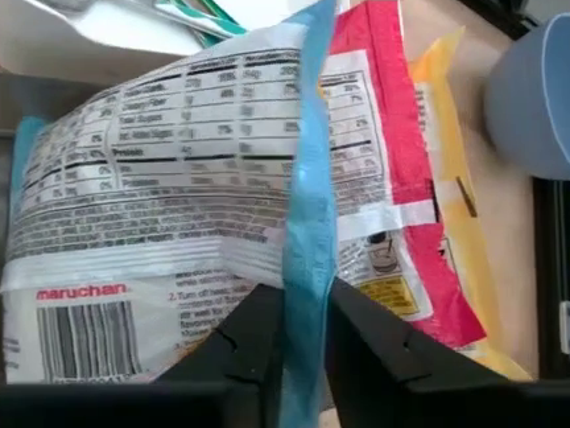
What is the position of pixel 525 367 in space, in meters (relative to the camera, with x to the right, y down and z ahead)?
(0.235, 0.151, 0.432)

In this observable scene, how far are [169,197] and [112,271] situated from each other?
0.03 m

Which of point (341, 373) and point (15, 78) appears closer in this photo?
point (341, 373)

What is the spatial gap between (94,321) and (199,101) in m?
0.07

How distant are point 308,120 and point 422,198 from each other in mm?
60

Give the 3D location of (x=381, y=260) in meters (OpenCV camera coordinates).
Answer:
(0.032, 0.016, 0.145)

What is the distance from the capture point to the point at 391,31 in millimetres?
146

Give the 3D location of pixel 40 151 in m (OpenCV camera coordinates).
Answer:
(-0.080, -0.021, 0.134)

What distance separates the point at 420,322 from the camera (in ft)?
0.48

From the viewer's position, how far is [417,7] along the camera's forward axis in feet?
1.25

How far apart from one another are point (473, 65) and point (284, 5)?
23.6 cm

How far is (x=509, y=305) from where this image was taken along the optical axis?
1.396 ft

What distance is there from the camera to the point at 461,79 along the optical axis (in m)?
0.41

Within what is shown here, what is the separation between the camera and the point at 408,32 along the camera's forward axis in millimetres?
371

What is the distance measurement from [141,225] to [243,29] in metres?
0.18

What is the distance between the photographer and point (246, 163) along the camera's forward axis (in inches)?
4.07

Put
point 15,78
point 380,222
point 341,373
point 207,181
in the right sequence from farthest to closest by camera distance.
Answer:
point 15,78 > point 380,222 > point 207,181 > point 341,373

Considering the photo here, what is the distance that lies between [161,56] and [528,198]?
42.9 centimetres

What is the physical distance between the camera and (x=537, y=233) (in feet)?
1.53

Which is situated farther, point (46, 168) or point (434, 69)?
point (434, 69)

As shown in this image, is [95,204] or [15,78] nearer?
[95,204]

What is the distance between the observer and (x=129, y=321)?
0.11 m

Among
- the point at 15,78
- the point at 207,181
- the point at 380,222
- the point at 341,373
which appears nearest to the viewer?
the point at 341,373
